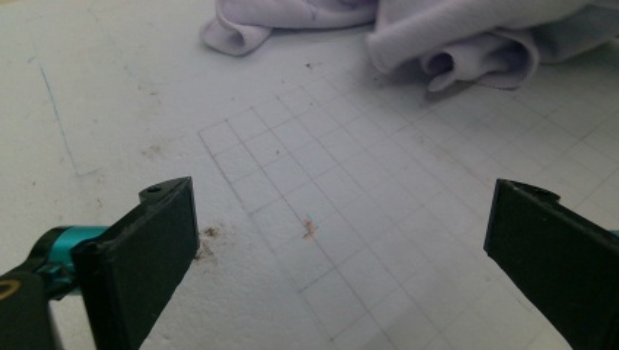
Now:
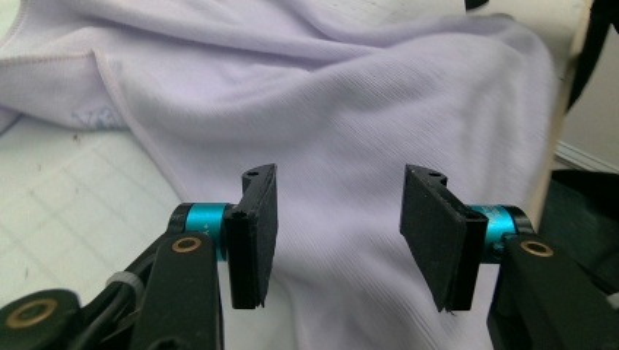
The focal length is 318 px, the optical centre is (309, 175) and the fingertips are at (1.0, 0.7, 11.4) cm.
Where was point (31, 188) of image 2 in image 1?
[277, 95]
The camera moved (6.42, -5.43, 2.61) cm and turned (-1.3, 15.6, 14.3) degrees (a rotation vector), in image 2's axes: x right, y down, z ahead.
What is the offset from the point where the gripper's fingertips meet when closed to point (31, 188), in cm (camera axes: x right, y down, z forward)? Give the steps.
Same point in image 1: (277, 95)
Lens distortion: small
Corrected for the turn = (277, 95) rotated by (1.3, -15.6, -14.3) degrees = (163, 103)
Parallax in x = 163 - 31 = 132 px
Pixels from centre = 163 - 309 = -146 px
Depth = (focal length * move right - pixels from centre * move ahead) / parallax = (318 * 6.42 - (-146) * 2.61) / 132 = (2041.56 - (-381.06)) / 132 = 2422.62 / 132 = 18.4 cm
Right of the camera: about -16.3 cm
Down from the camera: about 0.8 cm
Offset = (right, down, depth) - fingertips = (-16.3, 0.8, 18.4) - (1.0, 0.7, 11.4) = (-17.3, 0.1, 7.0) cm
Between the fingers? no
